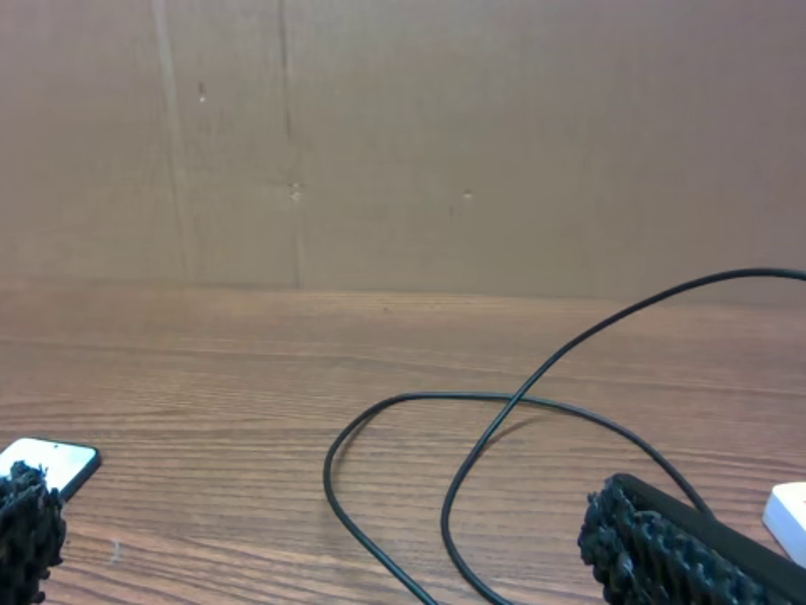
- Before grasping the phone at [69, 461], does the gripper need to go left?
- yes
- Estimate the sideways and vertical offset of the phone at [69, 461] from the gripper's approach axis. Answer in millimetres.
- 187 mm left / 188 mm down
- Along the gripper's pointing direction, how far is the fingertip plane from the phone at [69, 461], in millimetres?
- 224 mm
